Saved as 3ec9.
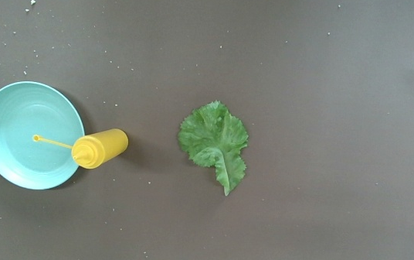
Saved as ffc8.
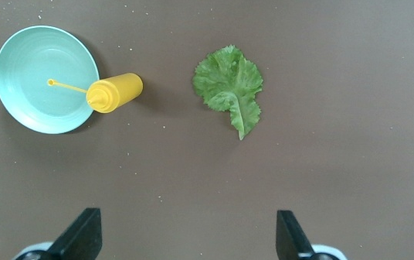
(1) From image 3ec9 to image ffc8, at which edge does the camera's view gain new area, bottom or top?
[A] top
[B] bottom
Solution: B
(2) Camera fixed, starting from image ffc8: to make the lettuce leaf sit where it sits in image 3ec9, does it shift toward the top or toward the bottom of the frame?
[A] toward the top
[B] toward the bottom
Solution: B
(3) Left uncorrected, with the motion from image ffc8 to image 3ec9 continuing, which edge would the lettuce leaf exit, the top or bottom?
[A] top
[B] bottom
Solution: B
